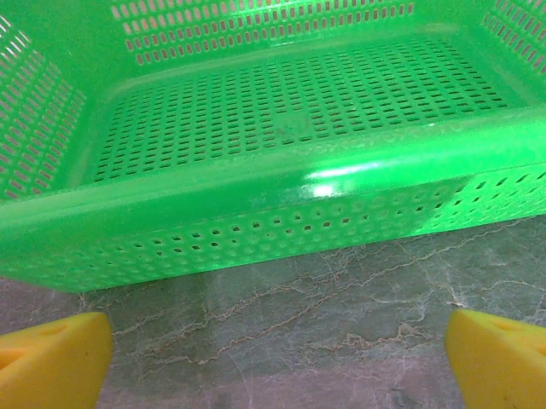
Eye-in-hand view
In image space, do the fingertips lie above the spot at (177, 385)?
yes
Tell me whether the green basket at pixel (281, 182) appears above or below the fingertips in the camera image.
above
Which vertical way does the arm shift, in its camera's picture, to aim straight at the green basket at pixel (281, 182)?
up
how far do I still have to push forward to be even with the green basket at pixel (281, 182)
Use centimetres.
0.9
